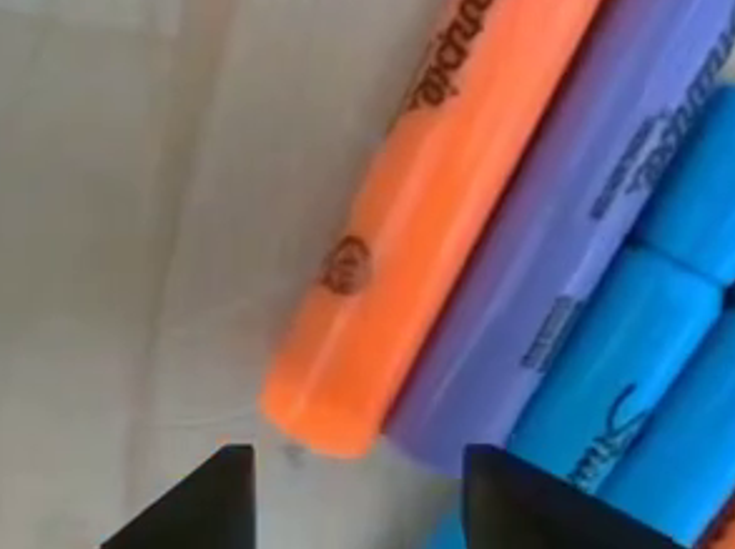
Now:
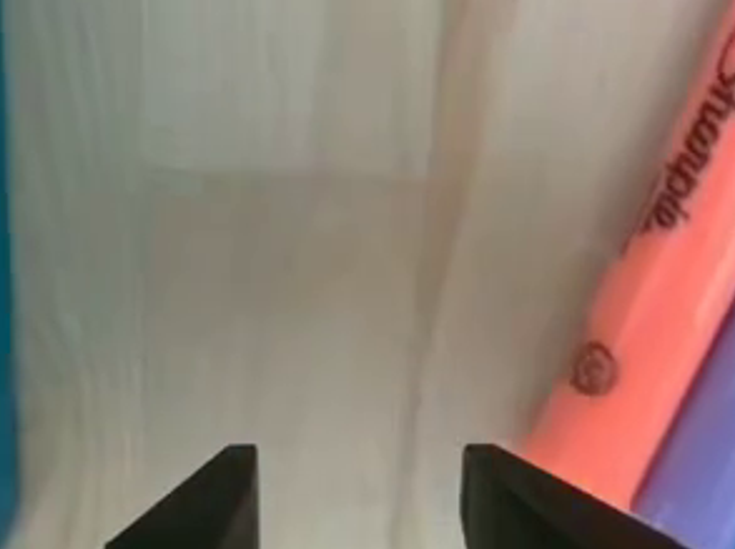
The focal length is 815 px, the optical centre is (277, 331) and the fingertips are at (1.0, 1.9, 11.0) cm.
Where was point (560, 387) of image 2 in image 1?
[314, 285]
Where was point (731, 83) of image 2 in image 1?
out of view
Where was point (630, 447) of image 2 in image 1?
[386, 356]
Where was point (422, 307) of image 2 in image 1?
[169, 191]
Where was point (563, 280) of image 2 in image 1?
[321, 166]
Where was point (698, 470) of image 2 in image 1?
[453, 384]
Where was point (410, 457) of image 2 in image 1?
[151, 358]
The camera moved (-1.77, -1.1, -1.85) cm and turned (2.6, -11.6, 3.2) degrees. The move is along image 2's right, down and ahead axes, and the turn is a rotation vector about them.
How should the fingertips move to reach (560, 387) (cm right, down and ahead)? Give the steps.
Match in image 1: (314, 285)
Lens distortion: small
Without the rotation = (314, 285) rotated by (-2.6, 11.6, -3.2) degrees = (481, 315)
Parallax in x = 481 - 560 = -79 px
Pixels from centre = 481 - 277 = 204 px
Depth = (focal length * move right - pixels from centre * move ahead) / parallax = (815 * (-1.77) - 204 * (-1.85)) / (-79) = (-1442.55 - (-377.4)) / (-79) = -1065.15 / (-79) = 13.5 cm
Right of the camera = (x - centre x) * depth / focal length = (560 - 277) * 13.5 / 815 = 4.7 cm
Down from the camera = (y - centre y) * depth / focal length = (387 - 331) * 13.5 / 815 = 0.9 cm
From the fingertips = (right, down, depth) - fingertips = (4.7, 0.9, 13.5) - (1.0, 1.9, 11.0) = (3.7, -1.0, 2.5) cm
Is that point where the fingertips would close? no
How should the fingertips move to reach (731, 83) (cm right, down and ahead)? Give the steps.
Match in image 1: out of view, so can't triangulate
Depth by eye ≈ 11.3 cm
Right of the camera = (x - centre x) * depth / focal length = (731 - 277) * 11.3 / 815 = 6.3 cm
Down from the camera = (y - centre y) * depth / focal length = (83 - 331) * 11.3 / 815 = -3.4 cm
From the fingertips = (right, down, depth) - fingertips = (6.3, -3.4, 11.3) - (1.0, 1.9, 11.0) = (5.3, -5.3, 0.3) cm
Is that point where the fingertips would close? no
